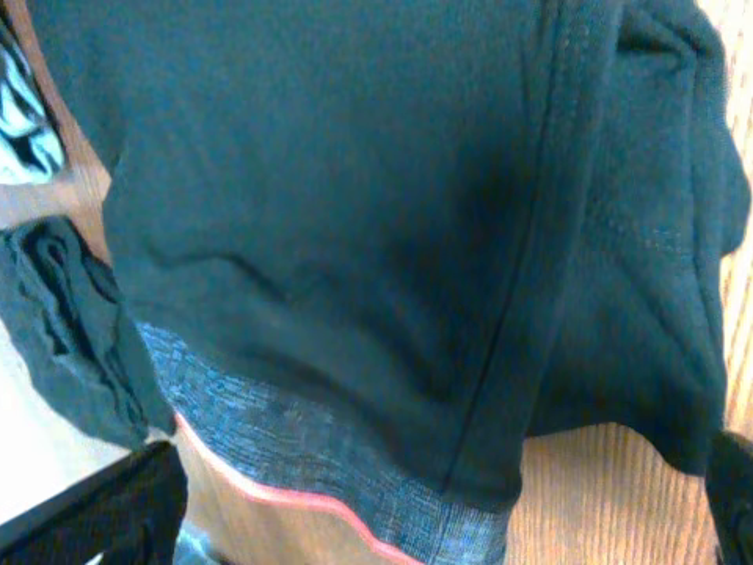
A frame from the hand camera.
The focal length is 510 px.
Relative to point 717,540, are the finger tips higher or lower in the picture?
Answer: higher
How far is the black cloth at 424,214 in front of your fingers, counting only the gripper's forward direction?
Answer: about 5 centimetres
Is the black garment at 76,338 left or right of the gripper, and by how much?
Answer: 20 centimetres to the left
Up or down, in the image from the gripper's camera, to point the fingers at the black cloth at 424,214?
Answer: up
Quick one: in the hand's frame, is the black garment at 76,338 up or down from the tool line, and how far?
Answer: 8 centimetres down
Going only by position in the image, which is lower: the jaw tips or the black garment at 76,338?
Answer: the jaw tips
